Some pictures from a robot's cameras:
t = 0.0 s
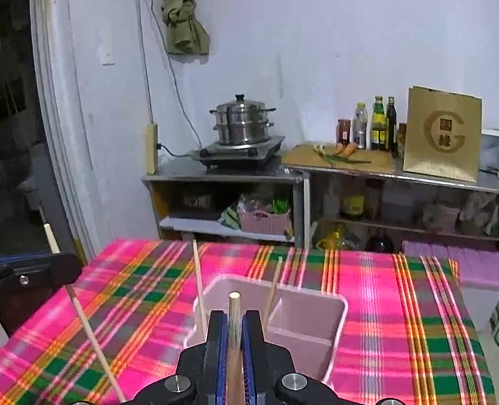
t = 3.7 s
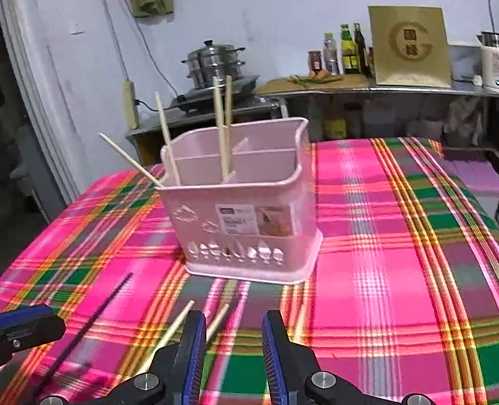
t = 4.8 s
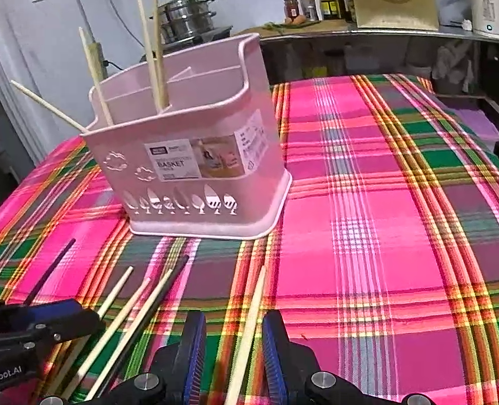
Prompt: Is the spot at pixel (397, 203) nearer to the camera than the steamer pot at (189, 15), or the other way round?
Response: The spot at pixel (397, 203)

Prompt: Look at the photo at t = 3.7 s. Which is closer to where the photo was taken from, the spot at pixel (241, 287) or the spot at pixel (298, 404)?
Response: The spot at pixel (298, 404)

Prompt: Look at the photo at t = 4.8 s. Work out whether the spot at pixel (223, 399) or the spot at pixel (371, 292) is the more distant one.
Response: The spot at pixel (371, 292)

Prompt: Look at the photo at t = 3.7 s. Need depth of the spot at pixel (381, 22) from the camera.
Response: Around 935 millimetres

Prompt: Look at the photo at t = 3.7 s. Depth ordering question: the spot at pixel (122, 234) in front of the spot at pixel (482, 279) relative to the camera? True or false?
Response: False

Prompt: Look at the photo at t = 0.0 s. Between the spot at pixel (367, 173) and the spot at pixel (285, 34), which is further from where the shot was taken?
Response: The spot at pixel (285, 34)

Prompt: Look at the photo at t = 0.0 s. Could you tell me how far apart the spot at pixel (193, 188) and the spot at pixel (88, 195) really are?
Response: Around 520 millimetres

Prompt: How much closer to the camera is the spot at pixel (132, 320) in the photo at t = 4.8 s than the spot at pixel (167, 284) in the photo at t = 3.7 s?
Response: 136 millimetres

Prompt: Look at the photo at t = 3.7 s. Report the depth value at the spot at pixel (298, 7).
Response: Around 1356 millimetres

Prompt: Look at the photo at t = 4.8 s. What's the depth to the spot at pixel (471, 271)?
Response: Around 169 millimetres

